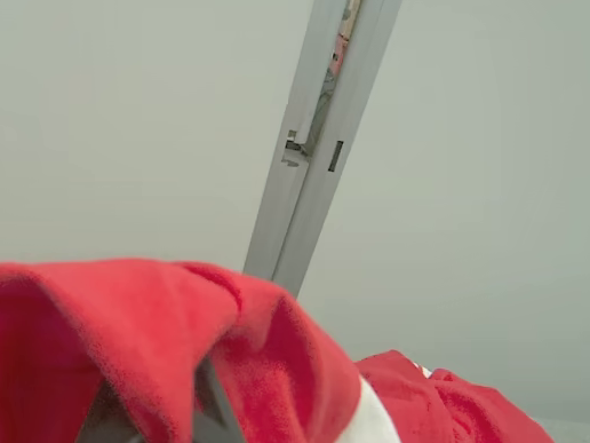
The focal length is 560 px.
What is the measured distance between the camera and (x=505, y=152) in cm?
74.8

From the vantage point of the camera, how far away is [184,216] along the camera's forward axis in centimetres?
69.5

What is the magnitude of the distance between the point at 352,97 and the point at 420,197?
149 mm

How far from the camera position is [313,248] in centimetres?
74.9

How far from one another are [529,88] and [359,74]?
18.7 cm

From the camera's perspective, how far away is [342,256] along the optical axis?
2.491ft

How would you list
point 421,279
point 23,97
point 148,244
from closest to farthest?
1. point 23,97
2. point 148,244
3. point 421,279

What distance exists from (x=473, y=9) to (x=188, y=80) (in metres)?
0.301

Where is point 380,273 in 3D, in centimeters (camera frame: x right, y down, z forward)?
(10.8, 6.8, 77.8)

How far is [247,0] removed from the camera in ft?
2.081

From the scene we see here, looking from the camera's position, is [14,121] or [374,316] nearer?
[14,121]

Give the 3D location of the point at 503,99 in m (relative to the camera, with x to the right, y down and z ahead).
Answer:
(0.221, -0.128, 0.725)

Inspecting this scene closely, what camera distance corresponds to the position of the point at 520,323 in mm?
841

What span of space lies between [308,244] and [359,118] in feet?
0.513

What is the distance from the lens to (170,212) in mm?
689

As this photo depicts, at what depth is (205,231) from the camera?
70.6cm

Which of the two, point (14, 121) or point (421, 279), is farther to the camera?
point (421, 279)

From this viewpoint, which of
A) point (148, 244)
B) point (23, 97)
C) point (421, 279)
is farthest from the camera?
point (421, 279)

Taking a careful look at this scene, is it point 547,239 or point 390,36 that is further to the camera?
point 547,239

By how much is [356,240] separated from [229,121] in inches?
8.68

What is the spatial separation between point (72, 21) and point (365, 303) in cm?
49.7

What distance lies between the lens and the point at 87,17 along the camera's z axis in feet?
1.974

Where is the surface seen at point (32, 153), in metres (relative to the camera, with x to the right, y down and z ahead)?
(-0.301, -0.086, 0.631)
